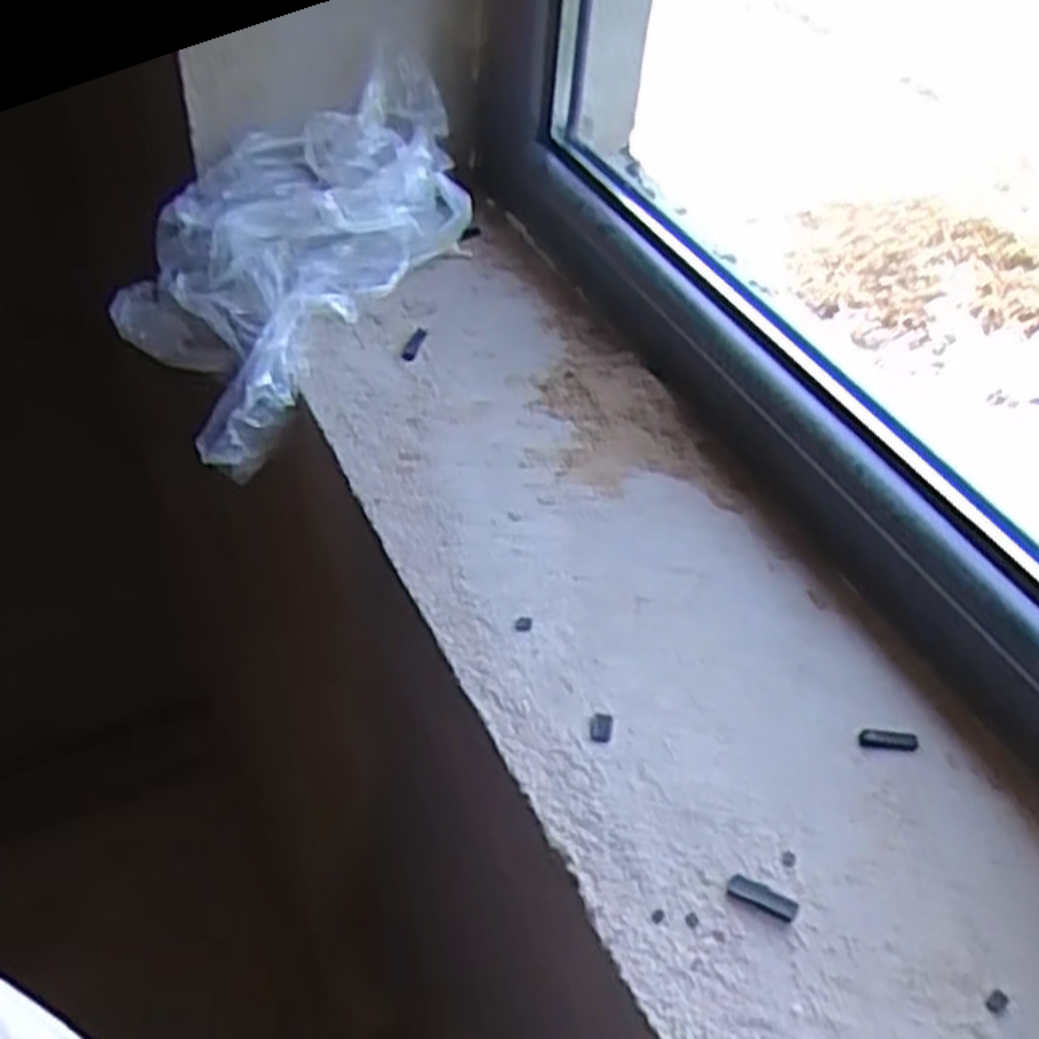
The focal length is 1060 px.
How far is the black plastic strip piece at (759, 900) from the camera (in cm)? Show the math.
Edges: (728, 880), (797, 913)
Real span ~ 3.4 cm
Span in the image = sqrt((797 - 728)**2 + (913 - 880)**2) = 76 px
Distance from the camera = focal length * real span / span in the image = 1060 * 3.4 / 76 = 47.4 cm
